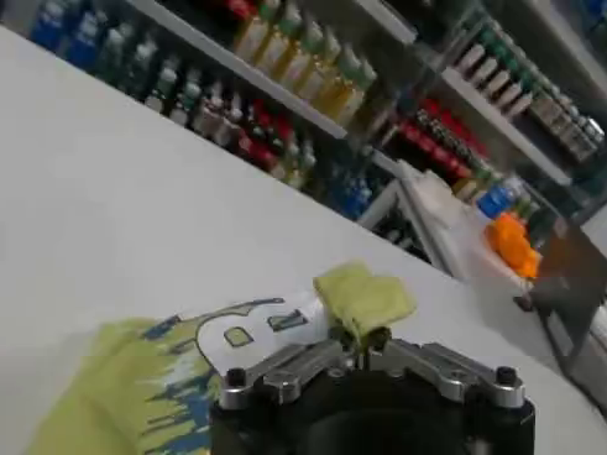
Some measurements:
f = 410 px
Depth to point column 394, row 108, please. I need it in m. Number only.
1.225

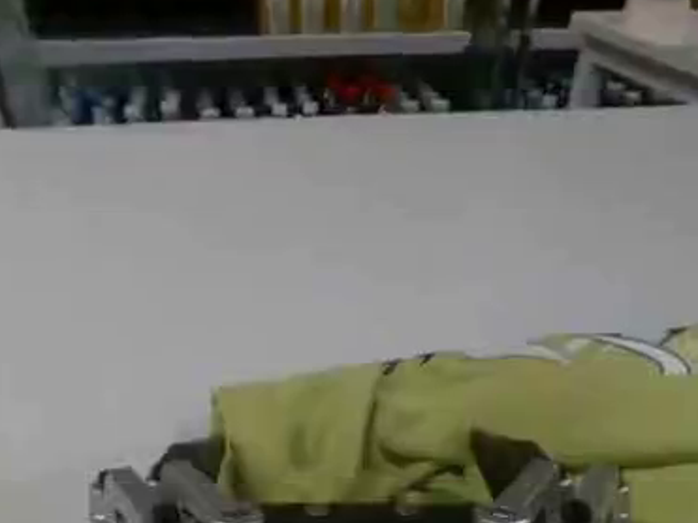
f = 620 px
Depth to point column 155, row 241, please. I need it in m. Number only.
0.391

